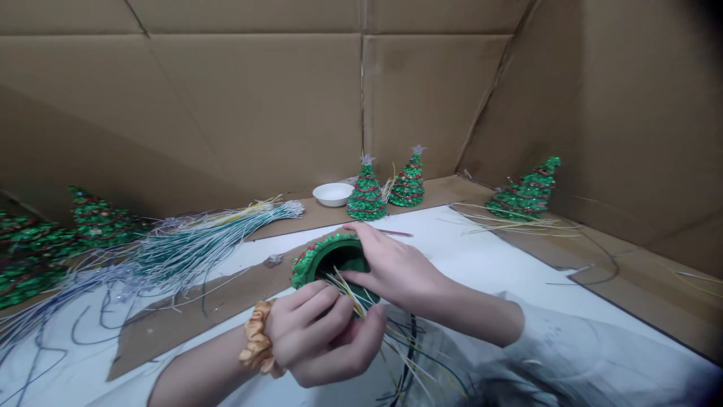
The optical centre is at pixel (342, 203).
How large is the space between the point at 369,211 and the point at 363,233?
23.2 centimetres

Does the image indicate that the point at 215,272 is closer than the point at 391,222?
Yes

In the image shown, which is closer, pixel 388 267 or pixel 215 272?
pixel 388 267

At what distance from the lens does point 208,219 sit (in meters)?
0.471

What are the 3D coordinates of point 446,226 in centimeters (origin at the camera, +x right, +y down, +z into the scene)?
(23.3, 7.0, 40.2)

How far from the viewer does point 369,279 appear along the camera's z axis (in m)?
0.176

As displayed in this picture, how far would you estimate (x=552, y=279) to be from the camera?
275 millimetres

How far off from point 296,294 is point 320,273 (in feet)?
0.231

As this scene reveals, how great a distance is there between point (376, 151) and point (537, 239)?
43.3 cm

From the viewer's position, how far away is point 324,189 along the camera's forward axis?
511 millimetres

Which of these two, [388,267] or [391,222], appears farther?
[391,222]

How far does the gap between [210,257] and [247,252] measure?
0.069 m

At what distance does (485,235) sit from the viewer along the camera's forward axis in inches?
14.48

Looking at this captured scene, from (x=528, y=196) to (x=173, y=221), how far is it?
2.792 ft

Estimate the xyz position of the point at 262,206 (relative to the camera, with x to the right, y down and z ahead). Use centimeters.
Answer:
(-21.4, 1.3, 47.6)

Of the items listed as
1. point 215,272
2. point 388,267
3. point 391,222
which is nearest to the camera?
point 388,267

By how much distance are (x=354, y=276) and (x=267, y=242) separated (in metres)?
0.272

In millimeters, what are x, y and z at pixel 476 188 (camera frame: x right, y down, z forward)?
(409, -59, 543)

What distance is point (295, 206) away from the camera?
455mm

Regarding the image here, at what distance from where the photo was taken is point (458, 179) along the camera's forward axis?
23.63 inches

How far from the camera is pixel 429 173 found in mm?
613

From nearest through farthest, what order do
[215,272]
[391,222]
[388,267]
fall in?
1. [388,267]
2. [215,272]
3. [391,222]

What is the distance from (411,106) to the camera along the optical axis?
44.1cm
